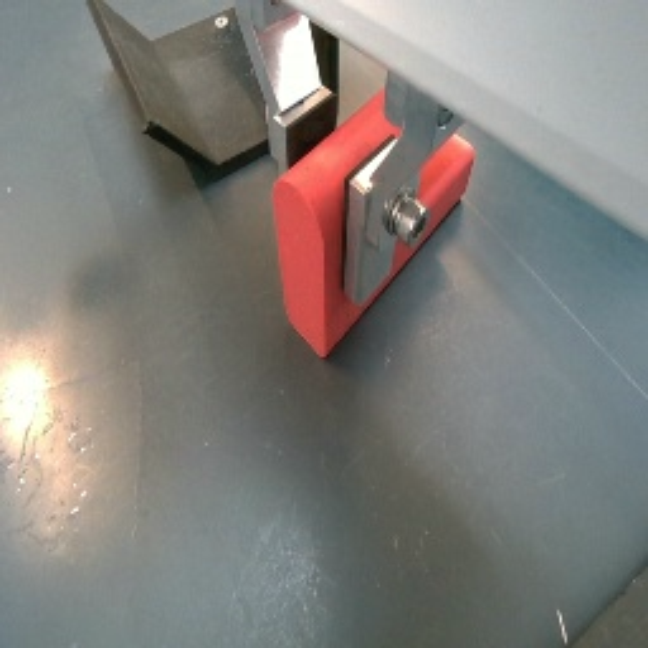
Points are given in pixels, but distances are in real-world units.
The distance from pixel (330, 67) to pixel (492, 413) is 16 cm.
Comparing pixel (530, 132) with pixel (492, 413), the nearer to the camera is pixel (530, 132).
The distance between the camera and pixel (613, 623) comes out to 11 cm.
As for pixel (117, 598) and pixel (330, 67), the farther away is pixel (330, 67).
